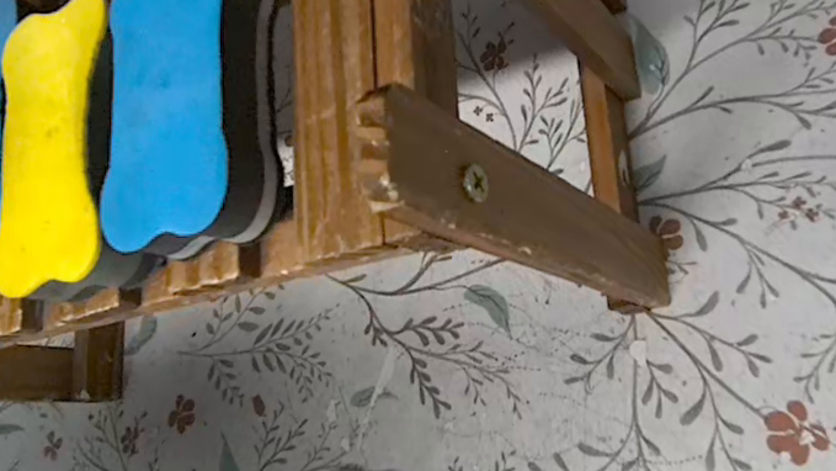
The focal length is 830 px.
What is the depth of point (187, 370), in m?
0.409
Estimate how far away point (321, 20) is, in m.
0.202
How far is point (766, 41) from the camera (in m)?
0.308
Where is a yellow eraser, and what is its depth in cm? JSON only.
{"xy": [46, 244], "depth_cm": 20.1}
